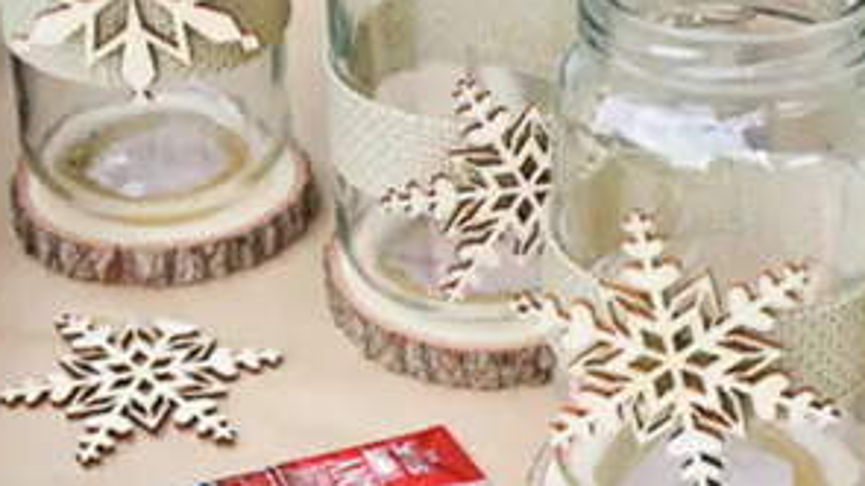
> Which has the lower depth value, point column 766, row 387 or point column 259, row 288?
Point column 766, row 387
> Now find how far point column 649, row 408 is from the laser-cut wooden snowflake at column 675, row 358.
13 mm
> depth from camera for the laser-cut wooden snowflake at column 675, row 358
718 mm
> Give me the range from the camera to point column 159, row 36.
846 mm
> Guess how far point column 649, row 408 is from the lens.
725 mm
